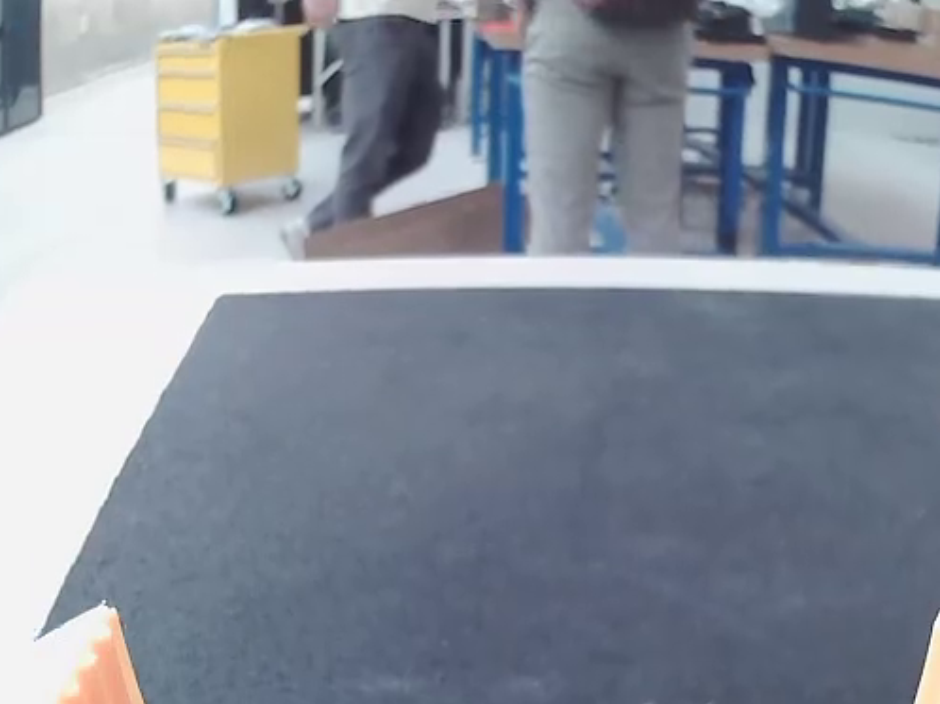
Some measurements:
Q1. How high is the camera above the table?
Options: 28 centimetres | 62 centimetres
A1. 28 centimetres

